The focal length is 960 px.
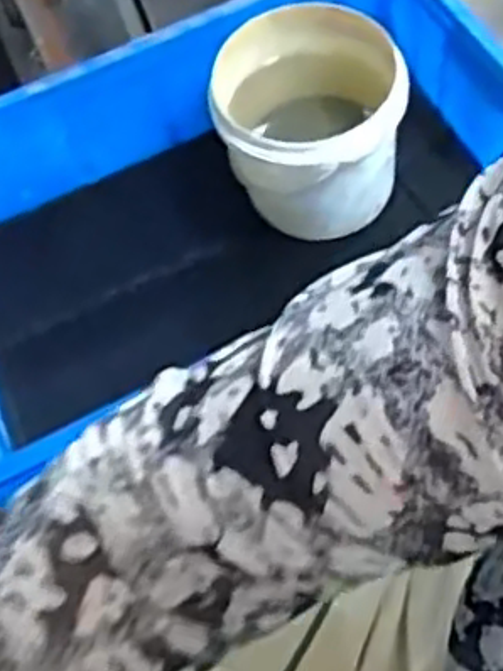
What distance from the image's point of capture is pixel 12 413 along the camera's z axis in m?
0.830

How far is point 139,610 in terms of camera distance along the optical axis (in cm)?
30.5

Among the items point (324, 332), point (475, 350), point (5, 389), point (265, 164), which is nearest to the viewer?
point (475, 350)

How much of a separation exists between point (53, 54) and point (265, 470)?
1321 mm

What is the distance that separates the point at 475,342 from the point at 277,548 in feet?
0.287

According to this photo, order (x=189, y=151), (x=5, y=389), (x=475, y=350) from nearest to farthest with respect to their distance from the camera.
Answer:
(x=475, y=350) < (x=5, y=389) < (x=189, y=151)

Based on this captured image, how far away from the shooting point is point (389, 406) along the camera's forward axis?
236 millimetres

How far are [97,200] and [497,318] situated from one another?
761 mm

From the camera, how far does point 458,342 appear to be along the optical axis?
0.223m

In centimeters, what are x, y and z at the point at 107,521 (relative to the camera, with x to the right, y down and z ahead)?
(-4.3, 5.4, 29.5)

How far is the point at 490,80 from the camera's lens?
792 millimetres

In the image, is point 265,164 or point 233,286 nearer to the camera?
point 265,164

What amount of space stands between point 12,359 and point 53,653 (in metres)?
0.587

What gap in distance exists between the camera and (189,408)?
288 millimetres

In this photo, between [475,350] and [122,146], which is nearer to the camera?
[475,350]

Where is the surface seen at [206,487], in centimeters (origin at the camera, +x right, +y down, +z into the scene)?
(-1.2, 4.1, 27.5)

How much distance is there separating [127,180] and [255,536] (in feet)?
2.332

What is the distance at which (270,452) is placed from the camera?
0.844 feet

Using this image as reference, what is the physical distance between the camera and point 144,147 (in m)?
0.932

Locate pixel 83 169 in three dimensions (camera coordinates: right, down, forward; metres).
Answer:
(-0.164, -0.161, 0.925)

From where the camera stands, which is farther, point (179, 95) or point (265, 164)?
point (179, 95)

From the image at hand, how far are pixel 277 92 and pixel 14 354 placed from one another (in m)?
0.340

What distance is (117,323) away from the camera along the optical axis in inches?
34.58
